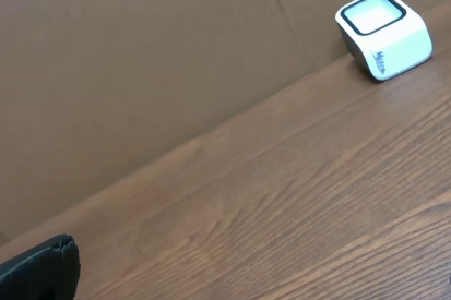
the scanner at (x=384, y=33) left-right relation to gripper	Right.
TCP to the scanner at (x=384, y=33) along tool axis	41cm.
